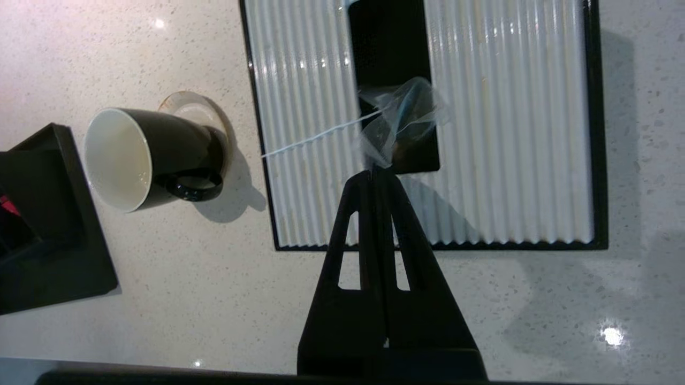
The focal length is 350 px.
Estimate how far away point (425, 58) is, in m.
0.13
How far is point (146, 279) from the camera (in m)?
0.45
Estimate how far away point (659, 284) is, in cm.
22.9
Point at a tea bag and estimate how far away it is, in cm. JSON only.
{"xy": [401, 120], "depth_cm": 13.1}
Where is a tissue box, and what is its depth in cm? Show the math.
Location: (53, 256)
Edge pixels: (27, 139), (59, 302)
Apparent span = √((59 − 27)² + (302 − 139)²) = 166 px
Actual span ≈ 25.9 cm
Depth = focal length × actual span / apparent span = 350 × 25.9 / 166 = 54.6 cm
